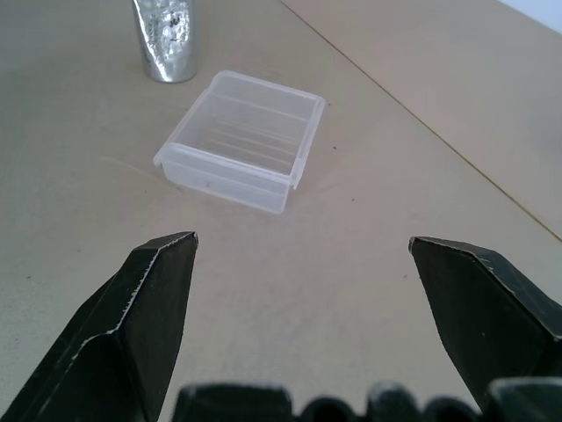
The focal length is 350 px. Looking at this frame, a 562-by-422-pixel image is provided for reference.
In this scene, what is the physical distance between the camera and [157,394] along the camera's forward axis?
72 millimetres

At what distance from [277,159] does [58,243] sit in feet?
0.577

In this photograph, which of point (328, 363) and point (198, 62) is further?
point (198, 62)

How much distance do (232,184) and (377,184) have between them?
13.0cm

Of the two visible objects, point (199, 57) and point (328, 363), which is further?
point (199, 57)

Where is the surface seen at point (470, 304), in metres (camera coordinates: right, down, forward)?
(0.043, 0.020, 0.076)

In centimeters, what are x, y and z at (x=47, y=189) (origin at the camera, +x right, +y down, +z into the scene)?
(-16.9, -1.7, 25.2)

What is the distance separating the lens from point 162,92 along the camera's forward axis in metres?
0.337

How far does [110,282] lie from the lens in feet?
0.224

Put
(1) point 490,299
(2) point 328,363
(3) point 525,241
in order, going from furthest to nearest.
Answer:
(3) point 525,241
(2) point 328,363
(1) point 490,299

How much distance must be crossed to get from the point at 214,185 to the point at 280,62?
0.693 ft

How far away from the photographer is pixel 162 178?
274mm

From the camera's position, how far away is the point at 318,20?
0.476 m

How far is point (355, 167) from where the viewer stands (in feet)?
1.024

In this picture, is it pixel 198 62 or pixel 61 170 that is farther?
pixel 198 62

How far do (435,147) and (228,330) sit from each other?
0.884ft

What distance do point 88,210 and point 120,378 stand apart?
0.710 ft

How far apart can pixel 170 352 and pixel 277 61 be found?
38.0 centimetres

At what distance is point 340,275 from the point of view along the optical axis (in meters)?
0.246

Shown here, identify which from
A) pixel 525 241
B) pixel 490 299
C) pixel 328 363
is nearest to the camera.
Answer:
pixel 490 299

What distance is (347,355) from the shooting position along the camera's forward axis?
0.701ft

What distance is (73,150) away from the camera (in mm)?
277

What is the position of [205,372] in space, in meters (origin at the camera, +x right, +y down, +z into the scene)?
(-0.041, 0.092, 0.197)
